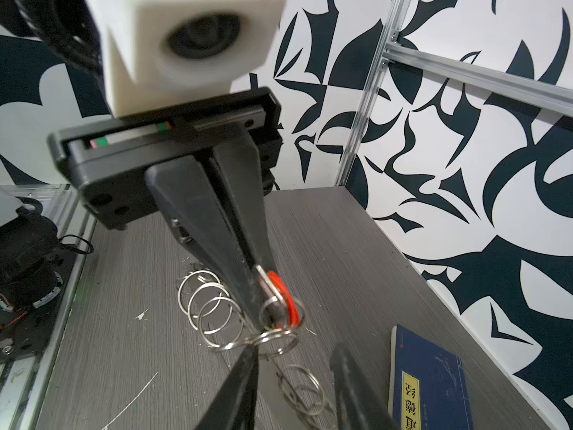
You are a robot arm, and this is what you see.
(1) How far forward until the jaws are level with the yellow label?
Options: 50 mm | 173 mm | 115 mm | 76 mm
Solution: 173 mm
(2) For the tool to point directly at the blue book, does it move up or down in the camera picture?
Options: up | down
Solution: down
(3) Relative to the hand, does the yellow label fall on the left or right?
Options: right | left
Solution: right
